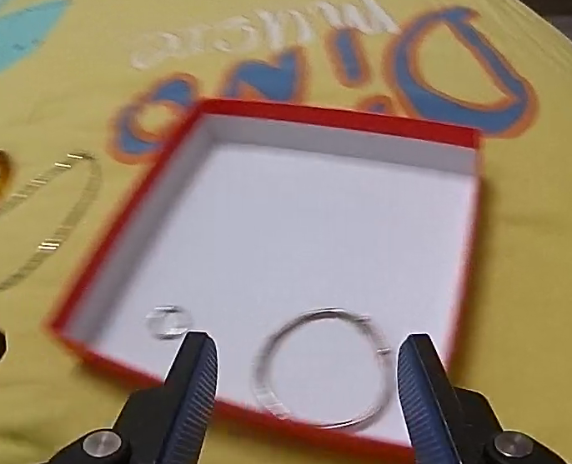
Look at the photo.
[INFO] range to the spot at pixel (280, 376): 0.256 m
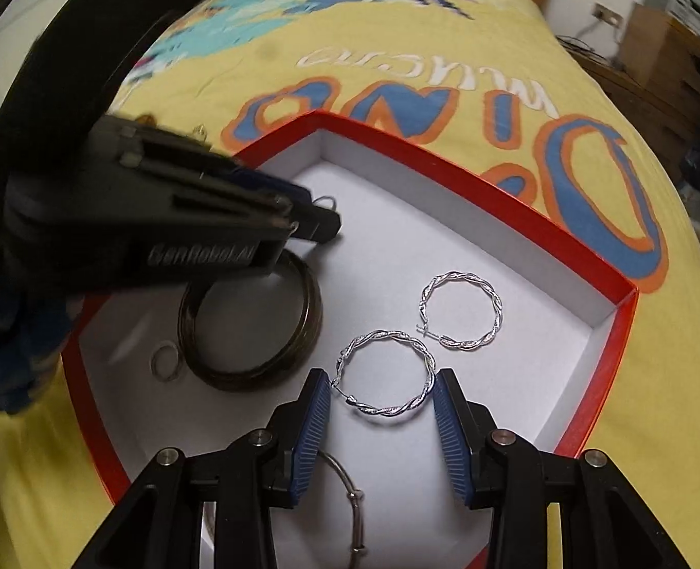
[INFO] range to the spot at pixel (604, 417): 0.098 m
